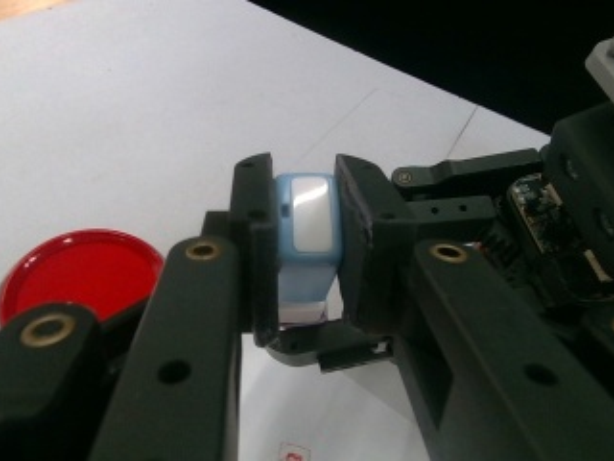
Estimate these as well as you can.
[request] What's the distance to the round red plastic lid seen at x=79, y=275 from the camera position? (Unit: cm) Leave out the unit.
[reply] 19.4
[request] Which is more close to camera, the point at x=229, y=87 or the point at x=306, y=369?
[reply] point at x=306, y=369
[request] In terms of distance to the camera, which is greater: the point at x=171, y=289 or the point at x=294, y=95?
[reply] point at x=294, y=95
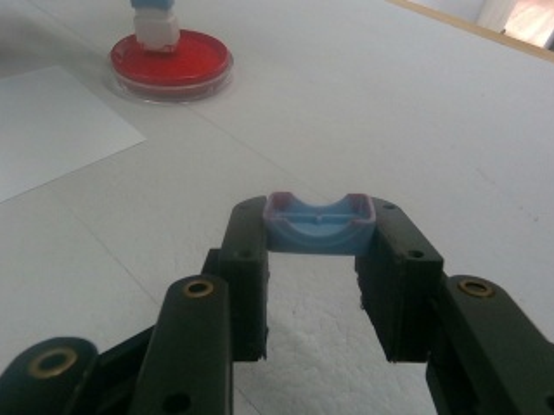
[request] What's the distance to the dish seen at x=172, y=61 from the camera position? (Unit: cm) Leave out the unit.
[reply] 24.2
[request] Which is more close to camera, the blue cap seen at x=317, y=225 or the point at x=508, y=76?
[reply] blue cap seen at x=317, y=225
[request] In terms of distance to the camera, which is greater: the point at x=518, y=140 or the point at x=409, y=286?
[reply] point at x=518, y=140
